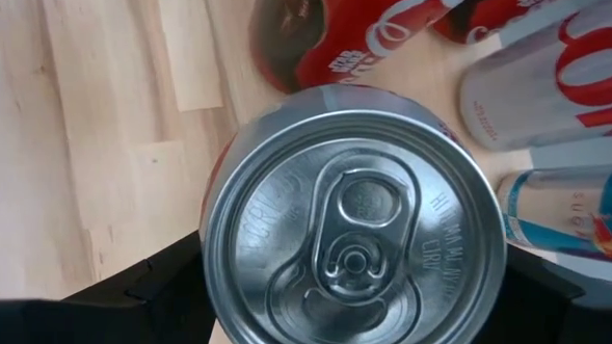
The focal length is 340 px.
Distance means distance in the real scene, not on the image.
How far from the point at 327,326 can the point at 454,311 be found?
0.090 feet

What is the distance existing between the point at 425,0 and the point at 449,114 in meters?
0.138

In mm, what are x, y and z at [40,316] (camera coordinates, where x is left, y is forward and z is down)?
(30, 38, 17)

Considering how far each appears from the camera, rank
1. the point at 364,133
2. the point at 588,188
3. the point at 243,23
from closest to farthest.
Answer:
the point at 364,133, the point at 588,188, the point at 243,23

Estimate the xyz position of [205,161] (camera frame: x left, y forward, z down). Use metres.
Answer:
(0.095, 0.316, -0.010)

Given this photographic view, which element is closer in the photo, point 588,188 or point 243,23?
point 588,188

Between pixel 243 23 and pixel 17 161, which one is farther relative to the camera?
pixel 243 23

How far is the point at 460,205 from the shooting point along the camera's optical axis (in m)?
0.070

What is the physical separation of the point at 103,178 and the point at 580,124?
1.100 feet

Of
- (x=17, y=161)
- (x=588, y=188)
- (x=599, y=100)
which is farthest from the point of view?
(x=17, y=161)

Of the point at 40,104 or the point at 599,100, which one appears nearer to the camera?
the point at 599,100

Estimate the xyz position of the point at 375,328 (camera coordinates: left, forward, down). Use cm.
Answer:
(-1.5, 7.2, 3.4)

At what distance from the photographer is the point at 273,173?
6.9cm

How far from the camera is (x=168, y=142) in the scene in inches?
12.13

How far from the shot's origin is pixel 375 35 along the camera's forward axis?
0.371 ft

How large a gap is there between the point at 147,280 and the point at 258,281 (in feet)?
0.071

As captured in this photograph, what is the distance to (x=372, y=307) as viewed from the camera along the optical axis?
72 mm

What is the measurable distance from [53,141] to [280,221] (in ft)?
0.979

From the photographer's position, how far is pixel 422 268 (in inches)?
2.82

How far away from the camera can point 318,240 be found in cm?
7.0

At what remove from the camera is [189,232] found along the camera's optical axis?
308mm

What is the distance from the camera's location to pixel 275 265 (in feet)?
0.232

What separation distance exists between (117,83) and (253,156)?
291 mm
